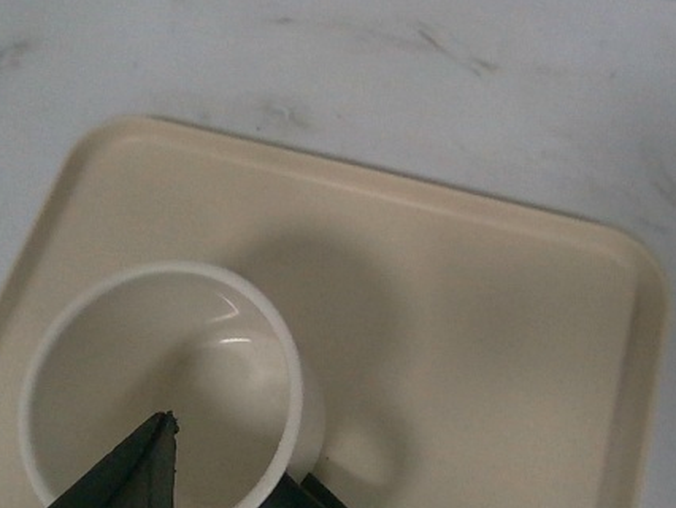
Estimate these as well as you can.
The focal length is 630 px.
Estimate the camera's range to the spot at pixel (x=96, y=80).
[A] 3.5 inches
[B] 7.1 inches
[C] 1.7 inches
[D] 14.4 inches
[D]
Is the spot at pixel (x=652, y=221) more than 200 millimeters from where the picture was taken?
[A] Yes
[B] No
[A]
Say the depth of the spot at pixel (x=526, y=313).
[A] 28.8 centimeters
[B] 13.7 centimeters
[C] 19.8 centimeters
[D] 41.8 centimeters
[A]
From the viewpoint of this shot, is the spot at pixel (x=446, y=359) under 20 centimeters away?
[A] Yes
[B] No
[B]
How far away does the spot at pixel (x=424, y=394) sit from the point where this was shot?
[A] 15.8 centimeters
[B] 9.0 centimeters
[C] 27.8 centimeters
[C]
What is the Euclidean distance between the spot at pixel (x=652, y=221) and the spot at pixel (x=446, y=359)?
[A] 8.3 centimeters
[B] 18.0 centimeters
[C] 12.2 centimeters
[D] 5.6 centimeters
[C]
